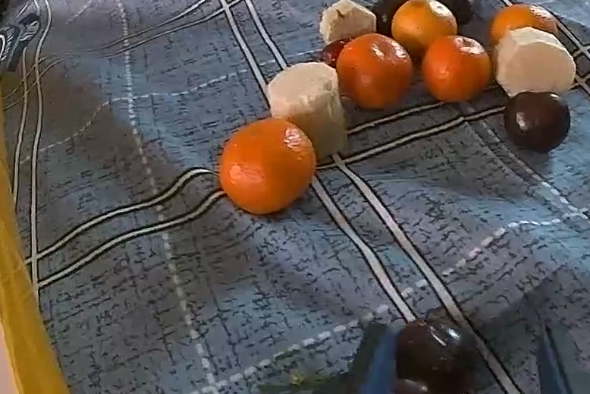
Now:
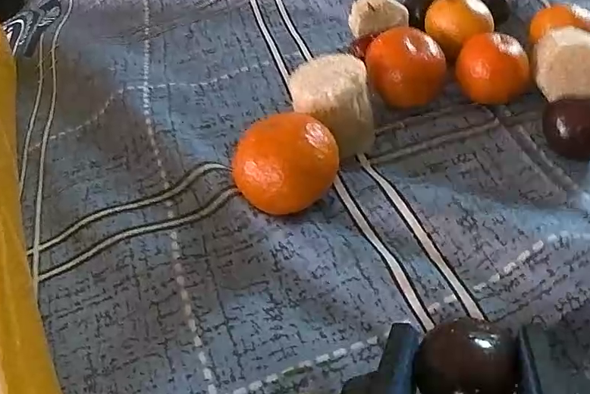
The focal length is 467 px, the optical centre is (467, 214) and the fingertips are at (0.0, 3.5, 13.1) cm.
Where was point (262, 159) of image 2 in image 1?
[245, 163]
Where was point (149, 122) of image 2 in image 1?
[135, 132]
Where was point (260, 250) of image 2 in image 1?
[247, 247]
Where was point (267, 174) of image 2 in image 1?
[250, 177]
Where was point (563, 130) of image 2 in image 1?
[523, 124]
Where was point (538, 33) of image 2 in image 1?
[499, 33]
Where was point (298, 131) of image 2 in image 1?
[277, 136]
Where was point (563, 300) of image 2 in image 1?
[524, 280]
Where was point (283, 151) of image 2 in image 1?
[264, 155]
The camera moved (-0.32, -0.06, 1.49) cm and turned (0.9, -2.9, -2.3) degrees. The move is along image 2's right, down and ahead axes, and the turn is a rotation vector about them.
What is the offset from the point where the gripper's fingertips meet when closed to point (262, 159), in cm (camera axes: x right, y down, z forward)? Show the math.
Same point in image 1: (245, 163)
Lens distortion: too large to triangulate
Depth by eye ≈ 14.0 cm
Right of the camera ≈ -6.7 cm
Down from the camera ≈ -1.8 cm
From the fingertips = (right, down, depth) - fingertips = (-6.7, -1.8, 14.0) - (0.0, 3.5, 13.1) = (-6.7, -5.3, 0.9) cm
Is that point where the fingertips would close? no
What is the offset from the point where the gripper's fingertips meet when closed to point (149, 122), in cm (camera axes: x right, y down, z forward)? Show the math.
Same point in image 1: (135, 132)
Lens distortion: too large to triangulate
Depth by eye ≈ 16.9 cm
Right of the camera ≈ -14.1 cm
Down from the camera ≈ -4.1 cm
From the fingertips = (right, down, depth) - fingertips = (-14.1, -4.1, 16.9) - (0.0, 3.5, 13.1) = (-14.1, -7.6, 3.8) cm
Is that point where the fingertips would close? no
